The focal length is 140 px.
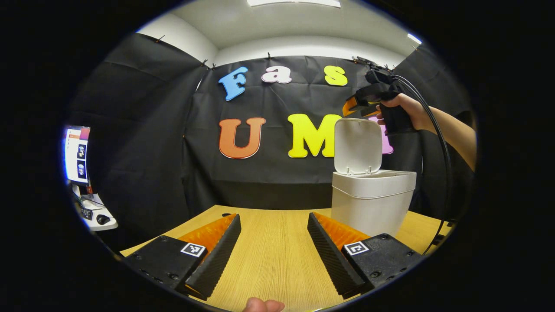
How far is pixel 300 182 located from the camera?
2.404ft

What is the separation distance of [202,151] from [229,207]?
41.4 centimetres

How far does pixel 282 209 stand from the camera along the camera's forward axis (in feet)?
2.399

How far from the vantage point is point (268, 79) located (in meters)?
0.822

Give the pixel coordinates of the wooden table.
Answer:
[273, 259]

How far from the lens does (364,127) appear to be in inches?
14.52

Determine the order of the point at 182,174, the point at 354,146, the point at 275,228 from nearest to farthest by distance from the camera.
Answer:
1. the point at 354,146
2. the point at 275,228
3. the point at 182,174

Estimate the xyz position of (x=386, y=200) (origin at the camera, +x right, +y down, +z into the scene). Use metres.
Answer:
(0.222, 0.095, 0.203)

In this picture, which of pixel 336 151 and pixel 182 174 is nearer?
pixel 336 151

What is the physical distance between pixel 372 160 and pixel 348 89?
2.406 feet

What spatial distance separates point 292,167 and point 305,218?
31.5 centimetres

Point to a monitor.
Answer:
[76, 154]

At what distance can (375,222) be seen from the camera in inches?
8.33

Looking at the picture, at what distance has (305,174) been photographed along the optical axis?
74.0 cm

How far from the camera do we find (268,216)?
2.010 feet

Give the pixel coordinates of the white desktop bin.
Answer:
(372,202)

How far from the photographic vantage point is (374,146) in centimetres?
37.3

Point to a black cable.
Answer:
[443, 143]

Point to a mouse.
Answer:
[102, 219]

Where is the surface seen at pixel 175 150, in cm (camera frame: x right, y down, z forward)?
(-61.5, -6.2, 68.3)

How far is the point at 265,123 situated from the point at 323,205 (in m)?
0.638

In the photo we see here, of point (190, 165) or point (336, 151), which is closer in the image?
point (336, 151)
